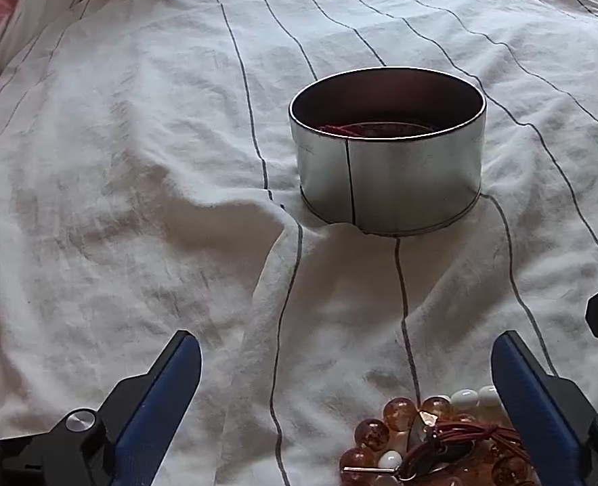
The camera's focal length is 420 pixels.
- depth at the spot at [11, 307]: 16.6 centimetres
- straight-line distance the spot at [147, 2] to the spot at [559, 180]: 61.1 centimetres
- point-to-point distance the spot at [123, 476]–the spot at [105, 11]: 67.3 centimetres
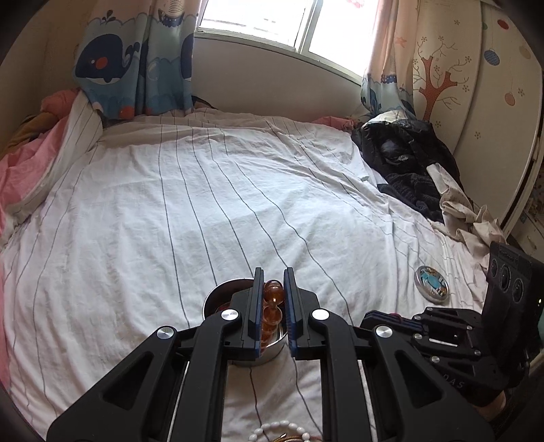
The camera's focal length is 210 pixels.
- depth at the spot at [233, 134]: 69.0 centimetres
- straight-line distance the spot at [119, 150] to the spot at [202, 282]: 53.2 centimetres
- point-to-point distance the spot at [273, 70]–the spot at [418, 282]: 107.5 centimetres
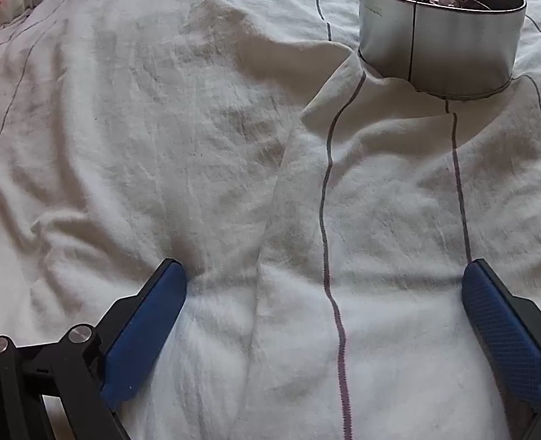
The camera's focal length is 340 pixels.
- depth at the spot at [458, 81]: 13.8 centimetres
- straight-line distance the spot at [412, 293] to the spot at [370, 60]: 12.6 centimetres
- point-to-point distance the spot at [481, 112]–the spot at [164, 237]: 14.8 centimetres
